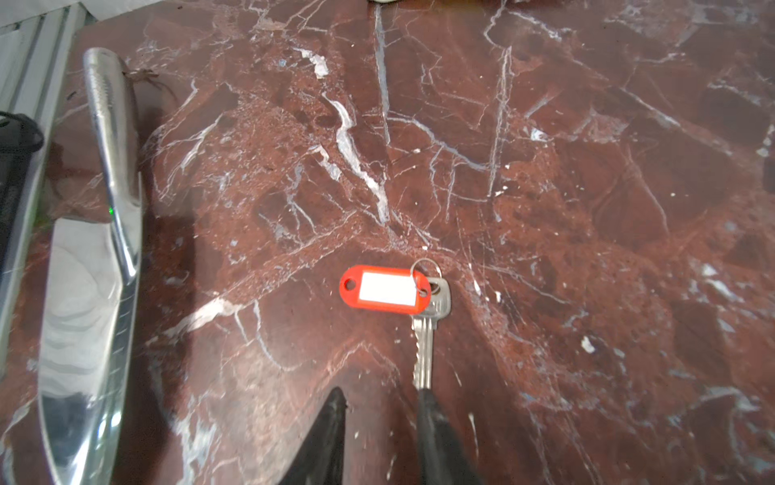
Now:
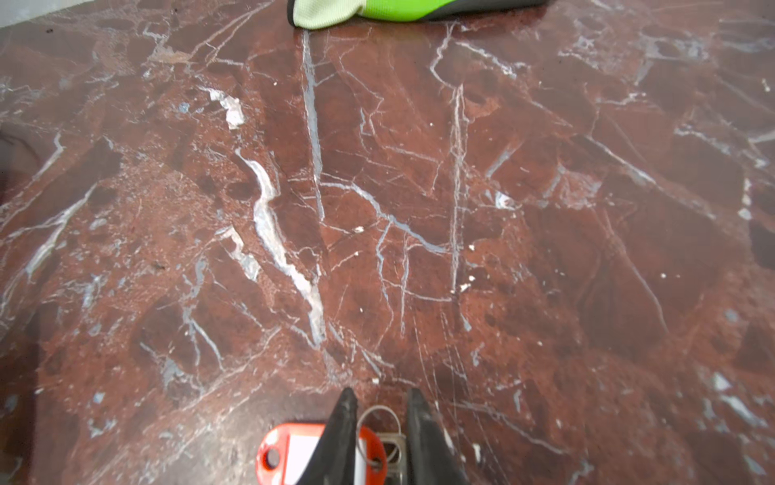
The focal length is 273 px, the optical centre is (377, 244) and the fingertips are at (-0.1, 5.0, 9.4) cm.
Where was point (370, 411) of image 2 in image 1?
[420, 261]
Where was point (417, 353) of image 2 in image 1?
[457, 233]
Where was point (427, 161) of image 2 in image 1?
[475, 104]
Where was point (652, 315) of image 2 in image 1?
[657, 221]
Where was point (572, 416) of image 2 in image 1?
[576, 281]
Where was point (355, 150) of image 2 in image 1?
[416, 95]
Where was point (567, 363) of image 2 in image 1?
[577, 248]
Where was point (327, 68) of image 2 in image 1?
[395, 33]
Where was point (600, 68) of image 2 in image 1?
[643, 32]
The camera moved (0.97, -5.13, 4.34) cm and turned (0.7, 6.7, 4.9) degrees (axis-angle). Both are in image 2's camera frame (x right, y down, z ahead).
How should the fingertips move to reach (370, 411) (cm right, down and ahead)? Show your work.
Same point in image 1: (420, 261)
Lens distortion: small
Without the rotation = (420, 261) rotated by (-0.7, -6.7, -4.9) degrees = (389, 262)
Disparity in y = 262 - 411 = -149 px
Pixels from centre = 262 - 244 = 18 px
Depth = (focal length × move down - pixels from centre × move ahead) / disparity = (273 × (-5.13) - 18 × 4.34) / (-149) = (-1400.49 - 78.12) / (-149) = -1478.61 / (-149) = 9.9 cm
Right of the camera ≈ -0.3 cm
Down from the camera ≈ 5.7 cm
From the fingertips = (right, down, depth) - fingertips = (-0.3, 5.7, 9.9) - (-0.1, 5.0, 9.4) = (-0.2, 0.7, 0.5) cm
Is that point where the fingertips would close? yes
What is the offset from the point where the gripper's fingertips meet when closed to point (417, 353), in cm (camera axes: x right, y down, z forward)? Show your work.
Same point in image 1: (457, 233)
Lens distortion: small
Without the rotation = (457, 233) rotated by (-0.7, -6.7, -4.9) degrees = (422, 231)
Disparity in y = 231 - 353 = -122 px
Pixels from centre = 231 - 244 = -13 px
Depth = (focal length × move down - pixels from centre × move ahead) / disparity = (273 × (-5.13) - (-13) × 4.34) / (-122) = (-1400.49 - (-56.42)) / (-122) = -1344.07 / (-122) = 11.0 cm
Right of the camera ≈ 1.6 cm
Down from the camera ≈ 4.1 cm
From the fingertips = (right, down, depth) - fingertips = (1.6, 4.1, 11.0) - (-0.1, 5.0, 9.4) = (1.7, -0.9, 1.6) cm
Is that point where the fingertips would close? no
